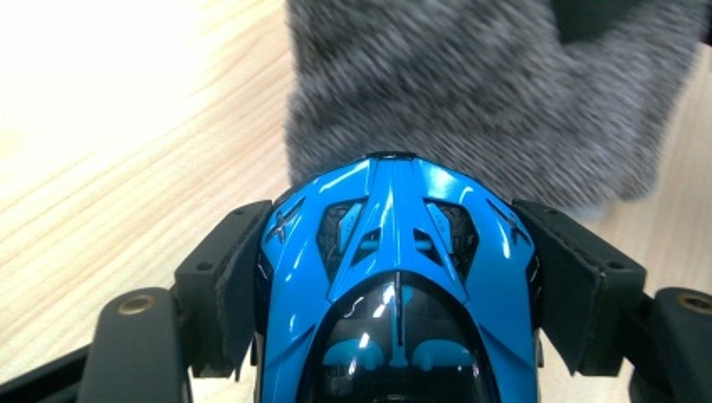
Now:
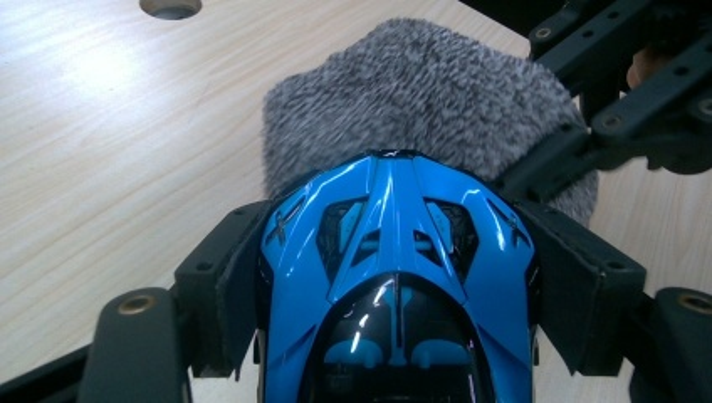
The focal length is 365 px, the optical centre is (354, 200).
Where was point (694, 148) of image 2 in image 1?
moved
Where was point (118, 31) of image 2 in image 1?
out of view
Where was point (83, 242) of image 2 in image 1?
[65, 192]
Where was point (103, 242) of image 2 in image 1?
[87, 191]
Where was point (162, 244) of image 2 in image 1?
[153, 192]
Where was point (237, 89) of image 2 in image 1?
[231, 27]
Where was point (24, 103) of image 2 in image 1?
out of view
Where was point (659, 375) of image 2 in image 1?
on the gripper
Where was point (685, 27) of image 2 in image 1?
out of view
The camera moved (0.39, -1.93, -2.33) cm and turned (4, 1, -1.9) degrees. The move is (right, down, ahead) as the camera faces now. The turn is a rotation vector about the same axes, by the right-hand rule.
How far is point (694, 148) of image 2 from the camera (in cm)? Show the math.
In image 1: it moved, so can't triangulate
Estimated depth ≈ 10.1 cm
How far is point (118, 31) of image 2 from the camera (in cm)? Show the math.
In image 1: out of view, so can't triangulate
Estimated depth ≈ 28.5 cm
